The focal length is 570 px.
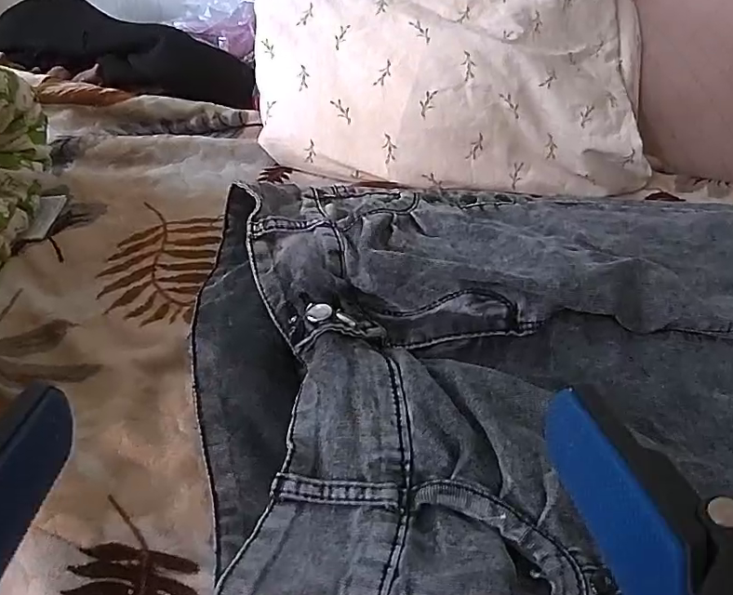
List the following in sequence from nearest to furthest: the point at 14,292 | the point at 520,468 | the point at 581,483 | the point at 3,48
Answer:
the point at 581,483 → the point at 520,468 → the point at 14,292 → the point at 3,48

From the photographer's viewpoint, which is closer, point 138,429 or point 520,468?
point 520,468

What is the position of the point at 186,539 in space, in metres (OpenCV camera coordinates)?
(-0.083, 0.120, 0.250)

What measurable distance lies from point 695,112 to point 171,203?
553mm

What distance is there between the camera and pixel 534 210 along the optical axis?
17.90 inches

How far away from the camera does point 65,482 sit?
0.833 ft

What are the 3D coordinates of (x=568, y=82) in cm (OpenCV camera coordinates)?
(18.4, -18.4, 46.0)

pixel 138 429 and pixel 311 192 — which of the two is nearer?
pixel 138 429

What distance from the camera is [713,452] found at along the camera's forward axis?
287 mm

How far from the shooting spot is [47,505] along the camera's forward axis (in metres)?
0.237

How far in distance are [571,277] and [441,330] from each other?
87mm

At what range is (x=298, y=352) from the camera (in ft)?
1.082

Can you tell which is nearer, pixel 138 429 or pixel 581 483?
pixel 581 483

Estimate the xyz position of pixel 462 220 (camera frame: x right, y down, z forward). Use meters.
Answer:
(0.070, -0.054, 0.407)

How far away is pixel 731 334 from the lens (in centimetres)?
34.7

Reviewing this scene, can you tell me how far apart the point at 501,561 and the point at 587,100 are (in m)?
0.396

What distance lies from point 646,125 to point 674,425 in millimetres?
373

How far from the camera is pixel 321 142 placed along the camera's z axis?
1.637 feet

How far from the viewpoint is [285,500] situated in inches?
10.11

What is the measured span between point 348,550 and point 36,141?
433 mm

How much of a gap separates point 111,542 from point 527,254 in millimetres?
296

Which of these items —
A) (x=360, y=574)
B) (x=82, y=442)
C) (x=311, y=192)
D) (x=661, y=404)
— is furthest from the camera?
(x=311, y=192)

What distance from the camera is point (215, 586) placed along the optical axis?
228mm
